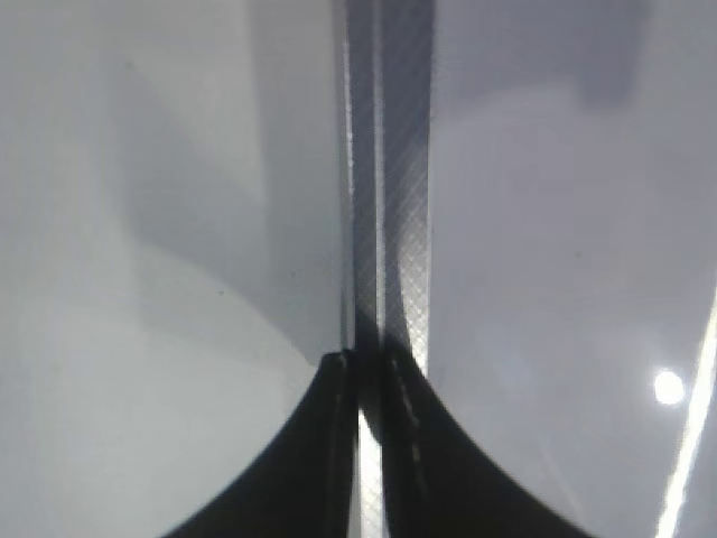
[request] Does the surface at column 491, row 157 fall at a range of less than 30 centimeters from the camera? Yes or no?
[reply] yes
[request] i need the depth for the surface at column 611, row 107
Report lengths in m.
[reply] 0.134 meters
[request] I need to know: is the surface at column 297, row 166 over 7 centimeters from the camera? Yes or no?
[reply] yes
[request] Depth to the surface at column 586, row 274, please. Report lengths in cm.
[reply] 15.0 centimeters
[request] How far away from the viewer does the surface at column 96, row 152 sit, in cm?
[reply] 12.2 centimeters
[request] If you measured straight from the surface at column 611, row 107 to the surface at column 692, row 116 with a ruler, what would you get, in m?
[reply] 0.022 meters
